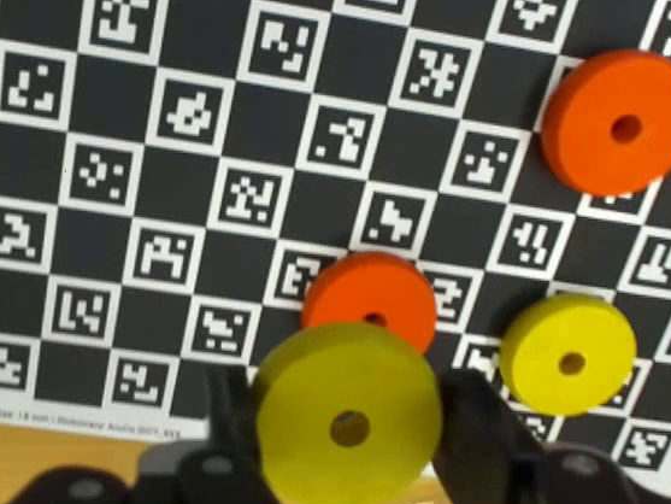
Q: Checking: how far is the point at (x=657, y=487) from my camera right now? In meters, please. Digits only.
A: 0.301
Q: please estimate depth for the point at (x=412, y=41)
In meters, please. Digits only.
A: 0.231
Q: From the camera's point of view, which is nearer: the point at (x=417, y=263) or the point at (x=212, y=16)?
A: point at (x=212, y=16)
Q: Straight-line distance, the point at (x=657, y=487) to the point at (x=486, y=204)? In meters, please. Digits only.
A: 0.119
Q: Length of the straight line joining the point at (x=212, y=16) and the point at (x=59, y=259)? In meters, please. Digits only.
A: 0.075
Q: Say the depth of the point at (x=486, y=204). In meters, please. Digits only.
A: 0.252
